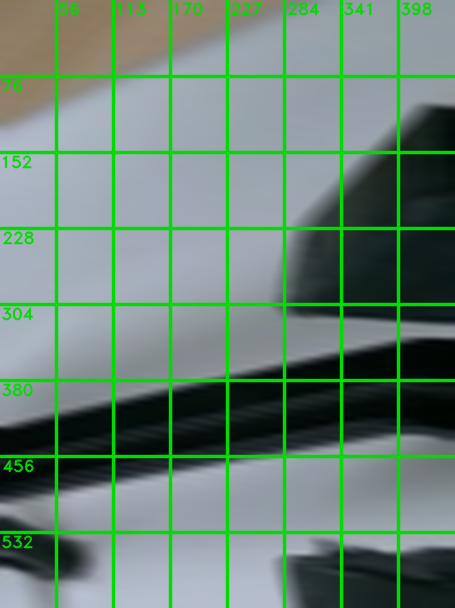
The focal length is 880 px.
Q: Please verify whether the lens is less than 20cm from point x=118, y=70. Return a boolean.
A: false
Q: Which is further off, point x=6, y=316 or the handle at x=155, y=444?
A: Point x=6, y=316 is the more distant one.
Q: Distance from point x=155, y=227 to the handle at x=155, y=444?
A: It comes to 5.3cm.
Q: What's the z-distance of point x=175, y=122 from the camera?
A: That's 16.1cm.
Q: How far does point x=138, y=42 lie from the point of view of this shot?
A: I'd estimate 34.5cm.
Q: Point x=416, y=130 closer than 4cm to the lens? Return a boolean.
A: false
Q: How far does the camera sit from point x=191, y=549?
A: 16.0cm.
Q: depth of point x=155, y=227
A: The depth is 16.3cm.
